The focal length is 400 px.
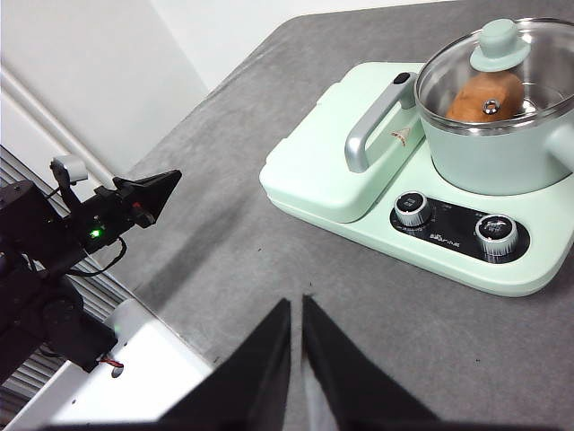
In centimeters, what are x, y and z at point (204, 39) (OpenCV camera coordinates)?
(-30.5, -59.8, 138.8)

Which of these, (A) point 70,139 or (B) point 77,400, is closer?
(B) point 77,400

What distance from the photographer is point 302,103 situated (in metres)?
0.768

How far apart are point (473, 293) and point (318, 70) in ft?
1.894

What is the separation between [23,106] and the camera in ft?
4.080

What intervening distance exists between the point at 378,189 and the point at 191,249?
0.324m

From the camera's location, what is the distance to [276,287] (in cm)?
51.2

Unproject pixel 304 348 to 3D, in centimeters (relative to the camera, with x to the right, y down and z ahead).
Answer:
(0.3, 3.8, 11.5)

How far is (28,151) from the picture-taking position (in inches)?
50.72

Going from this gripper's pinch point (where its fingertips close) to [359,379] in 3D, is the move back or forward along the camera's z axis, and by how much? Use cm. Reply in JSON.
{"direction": "back", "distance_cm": 4.6}

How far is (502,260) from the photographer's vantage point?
35.0 centimetres

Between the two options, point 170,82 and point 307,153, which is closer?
point 307,153

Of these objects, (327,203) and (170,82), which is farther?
(170,82)

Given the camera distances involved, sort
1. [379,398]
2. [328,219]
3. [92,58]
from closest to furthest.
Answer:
[379,398], [328,219], [92,58]

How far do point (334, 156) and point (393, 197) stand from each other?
0.286ft

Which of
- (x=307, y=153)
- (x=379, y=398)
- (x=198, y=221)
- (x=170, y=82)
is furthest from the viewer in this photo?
(x=170, y=82)

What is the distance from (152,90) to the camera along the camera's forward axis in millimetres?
1489

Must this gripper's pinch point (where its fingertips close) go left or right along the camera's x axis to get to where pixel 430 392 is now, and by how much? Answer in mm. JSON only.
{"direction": "right", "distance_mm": 120}

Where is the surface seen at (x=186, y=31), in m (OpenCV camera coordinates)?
(-0.379, -0.640, 1.426)

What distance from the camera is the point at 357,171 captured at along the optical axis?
1.471ft

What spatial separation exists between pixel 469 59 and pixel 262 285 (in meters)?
0.348

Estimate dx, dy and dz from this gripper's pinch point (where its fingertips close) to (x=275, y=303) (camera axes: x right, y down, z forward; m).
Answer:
(-0.024, 0.080, 0.375)

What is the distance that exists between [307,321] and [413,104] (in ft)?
1.371

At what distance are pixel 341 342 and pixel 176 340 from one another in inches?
19.04

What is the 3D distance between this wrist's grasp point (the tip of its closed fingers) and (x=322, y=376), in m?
0.039

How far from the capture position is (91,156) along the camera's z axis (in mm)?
1424

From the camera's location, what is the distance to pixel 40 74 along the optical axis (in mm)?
1245
